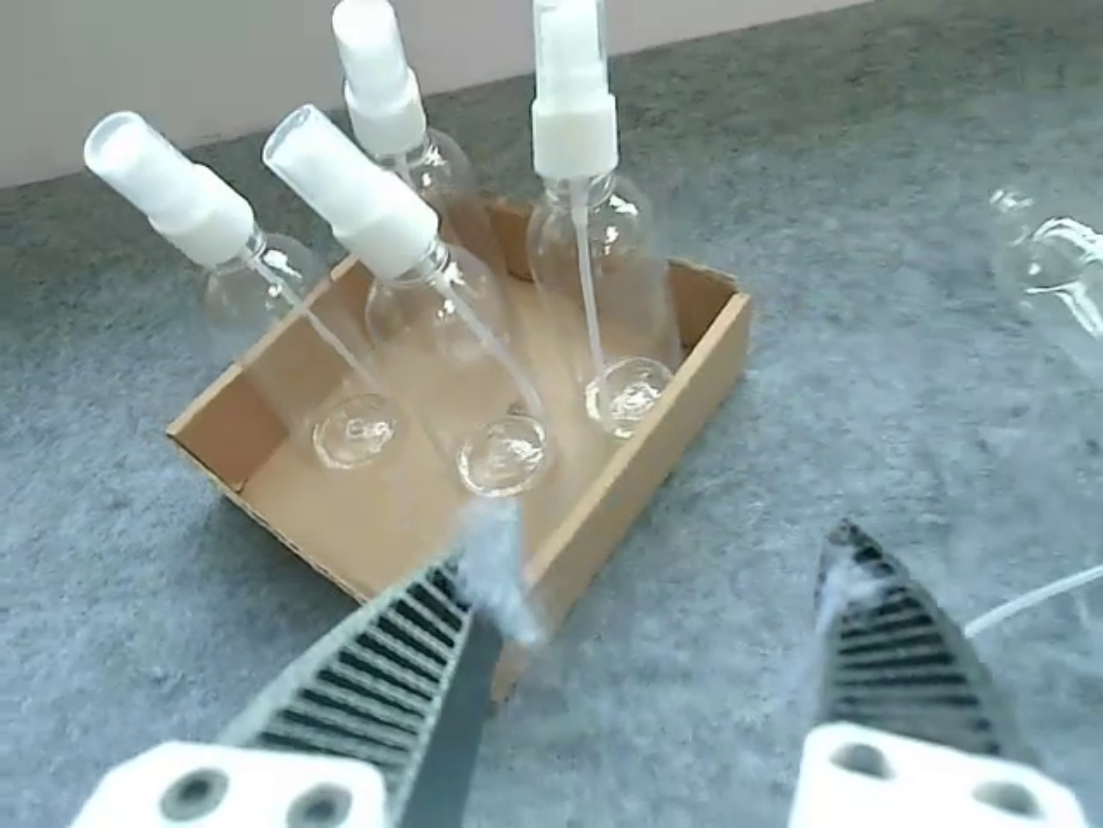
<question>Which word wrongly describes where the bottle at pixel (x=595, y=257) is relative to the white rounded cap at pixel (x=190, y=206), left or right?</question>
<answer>Left.</answer>
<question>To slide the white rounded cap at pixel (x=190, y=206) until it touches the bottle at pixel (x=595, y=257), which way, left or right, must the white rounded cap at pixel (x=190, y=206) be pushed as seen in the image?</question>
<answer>Right.</answer>
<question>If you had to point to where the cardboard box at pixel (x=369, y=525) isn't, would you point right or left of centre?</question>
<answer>Right.</answer>
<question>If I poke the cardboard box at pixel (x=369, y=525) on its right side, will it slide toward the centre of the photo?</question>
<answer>No.</answer>
